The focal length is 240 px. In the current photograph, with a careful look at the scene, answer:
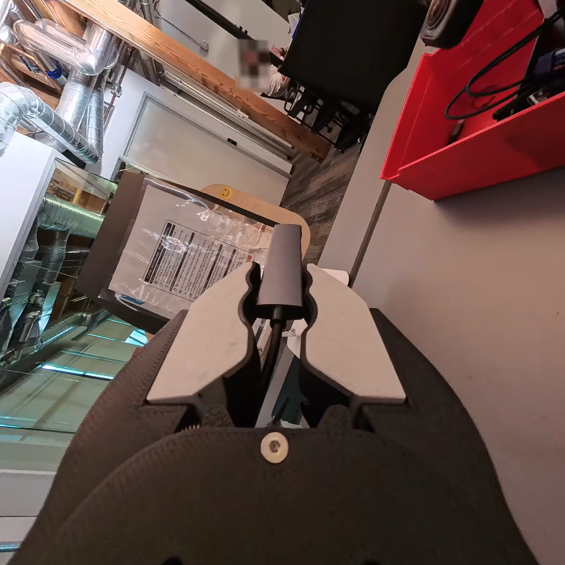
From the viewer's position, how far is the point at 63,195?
129.12 inches

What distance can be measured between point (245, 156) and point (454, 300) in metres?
4.311

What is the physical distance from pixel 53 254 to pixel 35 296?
63.6 centimetres

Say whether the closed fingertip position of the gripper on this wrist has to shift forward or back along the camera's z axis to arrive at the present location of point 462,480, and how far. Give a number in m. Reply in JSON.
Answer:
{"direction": "back", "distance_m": 0.096}

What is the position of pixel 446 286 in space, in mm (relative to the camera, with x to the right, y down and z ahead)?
(219, 5, 316)

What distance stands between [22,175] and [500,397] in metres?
3.183

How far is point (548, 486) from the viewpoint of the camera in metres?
0.187

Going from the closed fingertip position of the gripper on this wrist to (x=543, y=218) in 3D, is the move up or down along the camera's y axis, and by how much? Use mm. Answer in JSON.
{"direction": "up", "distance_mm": 58}

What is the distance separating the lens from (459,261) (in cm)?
31.2

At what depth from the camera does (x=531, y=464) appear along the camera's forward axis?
198 mm

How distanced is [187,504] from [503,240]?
0.371 m

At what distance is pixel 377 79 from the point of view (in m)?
0.786

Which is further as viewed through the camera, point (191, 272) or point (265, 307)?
point (191, 272)

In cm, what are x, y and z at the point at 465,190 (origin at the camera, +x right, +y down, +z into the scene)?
(25.7, -12.9, 33.4)

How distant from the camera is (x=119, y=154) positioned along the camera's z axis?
10.815ft

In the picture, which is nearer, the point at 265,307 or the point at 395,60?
the point at 265,307

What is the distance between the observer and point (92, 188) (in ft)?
9.942

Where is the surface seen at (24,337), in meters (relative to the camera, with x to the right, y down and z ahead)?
(-3.531, 0.754, 3.241)

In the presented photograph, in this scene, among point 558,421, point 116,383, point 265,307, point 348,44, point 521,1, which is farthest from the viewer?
point 348,44

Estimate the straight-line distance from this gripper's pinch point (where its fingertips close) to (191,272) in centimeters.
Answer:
35.1

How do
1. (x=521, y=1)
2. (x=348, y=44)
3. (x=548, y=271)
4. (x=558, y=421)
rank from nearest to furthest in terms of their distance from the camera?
(x=558, y=421)
(x=548, y=271)
(x=521, y=1)
(x=348, y=44)

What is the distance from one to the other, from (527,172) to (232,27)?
1.932 meters

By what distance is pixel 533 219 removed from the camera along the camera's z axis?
0.257 metres

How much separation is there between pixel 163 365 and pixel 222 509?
4.2 centimetres

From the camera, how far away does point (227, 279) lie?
112 mm

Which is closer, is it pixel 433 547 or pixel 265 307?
pixel 433 547

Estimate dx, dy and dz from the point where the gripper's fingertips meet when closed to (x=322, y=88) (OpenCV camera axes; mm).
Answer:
(131, -627, 633)
